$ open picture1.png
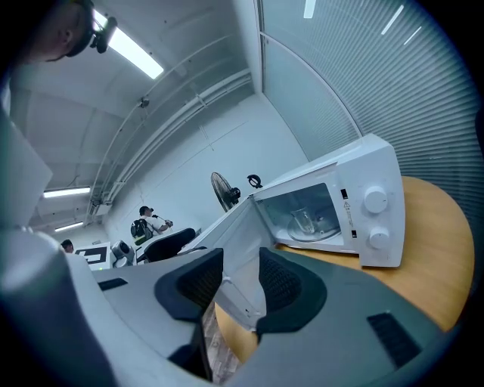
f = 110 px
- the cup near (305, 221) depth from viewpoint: 0.3 meters
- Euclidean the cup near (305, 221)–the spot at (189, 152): 2.5 meters
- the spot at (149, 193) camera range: 2.5 meters
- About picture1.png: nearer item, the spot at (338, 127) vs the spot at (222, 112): the spot at (338, 127)
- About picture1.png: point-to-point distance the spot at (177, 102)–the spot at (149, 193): 2.3 meters
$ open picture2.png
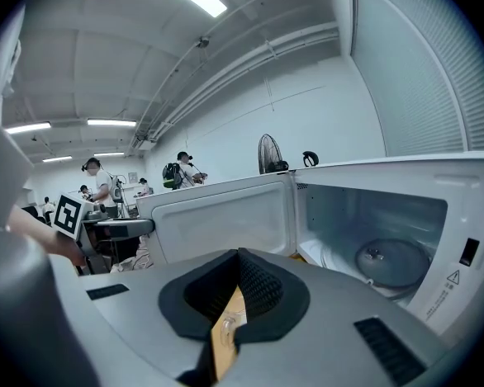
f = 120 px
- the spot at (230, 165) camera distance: 2.4 meters
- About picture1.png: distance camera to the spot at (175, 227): 2.4 meters
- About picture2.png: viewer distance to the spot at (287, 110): 1.6 meters
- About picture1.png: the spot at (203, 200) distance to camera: 2.2 meters
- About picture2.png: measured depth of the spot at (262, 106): 1.8 meters
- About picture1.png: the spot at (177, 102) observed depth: 1.9 meters
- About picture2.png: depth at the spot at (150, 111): 2.6 meters
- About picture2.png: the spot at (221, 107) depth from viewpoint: 2.2 meters
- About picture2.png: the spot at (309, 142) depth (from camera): 1.5 meters
